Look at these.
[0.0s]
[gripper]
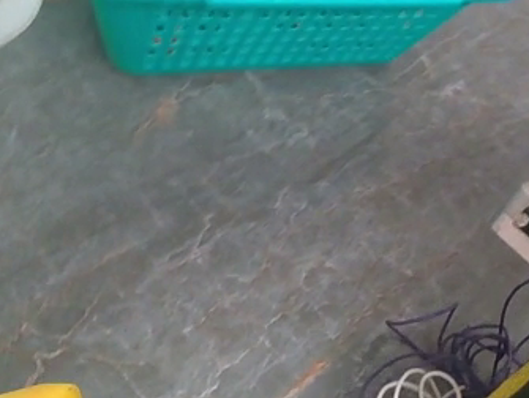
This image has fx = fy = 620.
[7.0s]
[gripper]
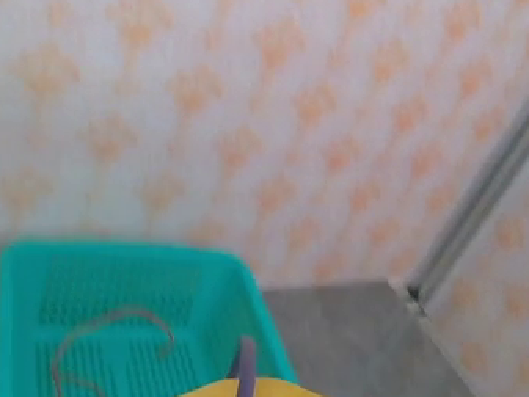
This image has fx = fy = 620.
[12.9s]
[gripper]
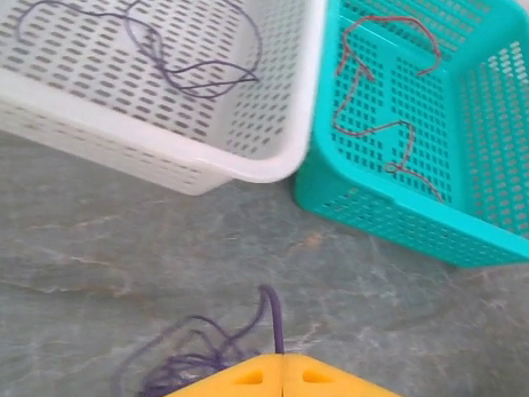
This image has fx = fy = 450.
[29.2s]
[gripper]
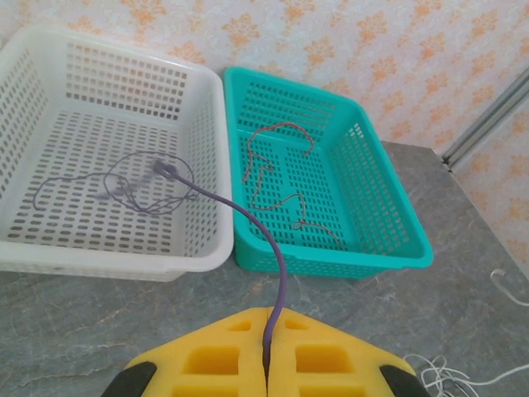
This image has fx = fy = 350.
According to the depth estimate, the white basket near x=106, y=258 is two hundred eighty-seven millimetres from the camera.
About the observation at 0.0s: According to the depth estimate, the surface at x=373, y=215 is three hundred sixty-five millimetres from the camera.
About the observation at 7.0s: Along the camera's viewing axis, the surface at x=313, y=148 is seven hundred nine millimetres out.
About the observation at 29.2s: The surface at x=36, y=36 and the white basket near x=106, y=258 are three hundred forty-three millimetres apart.
